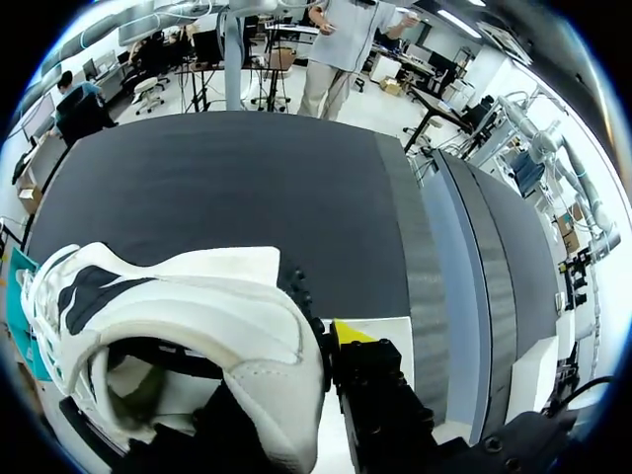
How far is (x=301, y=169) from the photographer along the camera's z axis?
0.537 metres

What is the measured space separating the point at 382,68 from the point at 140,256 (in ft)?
13.866

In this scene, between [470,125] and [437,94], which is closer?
[470,125]

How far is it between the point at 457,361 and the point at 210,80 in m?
3.757

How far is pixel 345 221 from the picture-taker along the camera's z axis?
492 mm

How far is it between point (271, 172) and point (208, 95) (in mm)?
2429

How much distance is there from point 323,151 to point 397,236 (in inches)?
12.93

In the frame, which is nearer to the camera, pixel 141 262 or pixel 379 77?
pixel 141 262

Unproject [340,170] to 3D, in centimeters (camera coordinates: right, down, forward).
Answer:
(7.4, -20.3, 56.5)

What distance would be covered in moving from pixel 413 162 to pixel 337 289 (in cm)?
168.5

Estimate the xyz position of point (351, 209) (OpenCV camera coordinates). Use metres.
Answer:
(0.092, -0.080, 0.510)

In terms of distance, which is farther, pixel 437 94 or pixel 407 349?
pixel 437 94

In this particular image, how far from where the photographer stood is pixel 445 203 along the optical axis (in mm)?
764

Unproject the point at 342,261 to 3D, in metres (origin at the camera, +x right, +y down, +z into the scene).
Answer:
(0.060, 0.041, 0.445)

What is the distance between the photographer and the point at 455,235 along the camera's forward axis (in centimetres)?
70.0

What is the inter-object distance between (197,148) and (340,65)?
1.118 metres

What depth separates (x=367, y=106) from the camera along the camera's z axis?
2367 millimetres

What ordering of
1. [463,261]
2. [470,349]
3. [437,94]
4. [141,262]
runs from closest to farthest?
[141,262] < [470,349] < [463,261] < [437,94]

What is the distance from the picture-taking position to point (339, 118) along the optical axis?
2.046 meters

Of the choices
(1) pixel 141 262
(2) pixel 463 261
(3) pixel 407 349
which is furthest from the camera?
(2) pixel 463 261

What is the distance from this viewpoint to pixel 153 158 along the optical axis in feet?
1.506

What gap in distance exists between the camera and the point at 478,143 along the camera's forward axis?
1.269m

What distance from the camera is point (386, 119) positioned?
2276 mm
